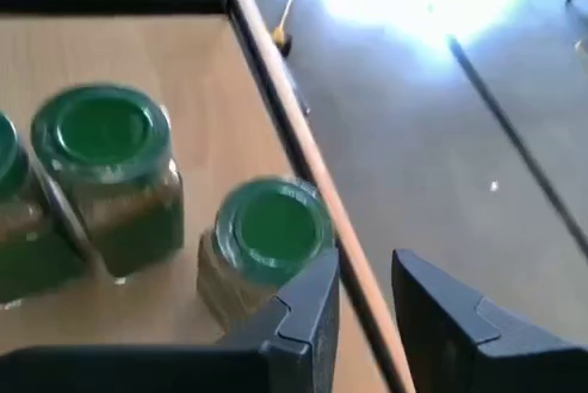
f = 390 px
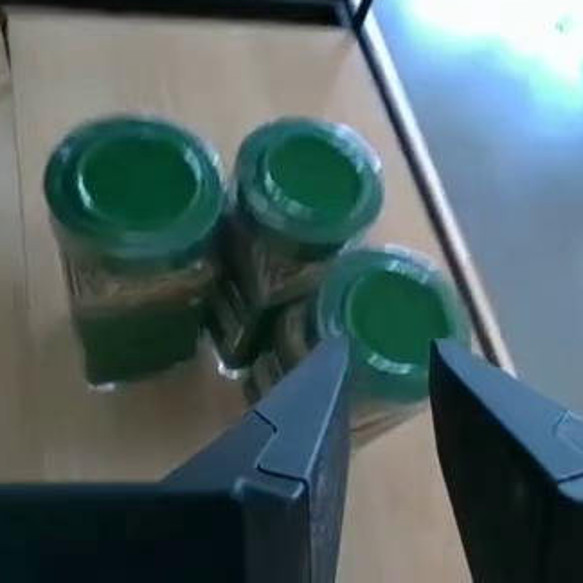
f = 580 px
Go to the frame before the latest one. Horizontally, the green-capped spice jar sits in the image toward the left.
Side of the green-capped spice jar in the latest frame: left.
